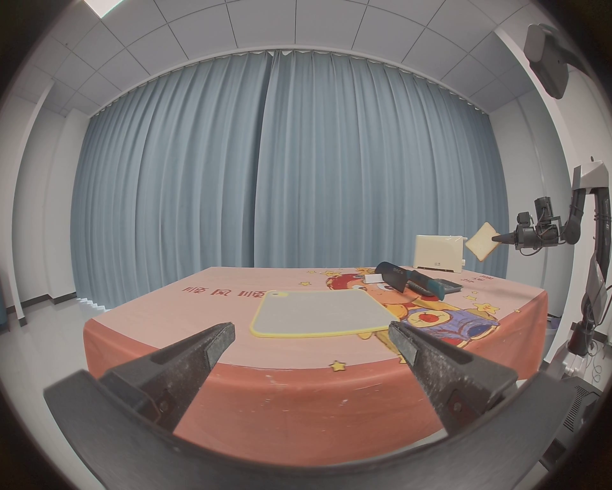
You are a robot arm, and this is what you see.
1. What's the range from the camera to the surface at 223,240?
1154mm
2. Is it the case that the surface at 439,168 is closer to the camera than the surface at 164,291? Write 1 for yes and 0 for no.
0
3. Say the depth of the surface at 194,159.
1094mm
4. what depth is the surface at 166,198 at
1097mm
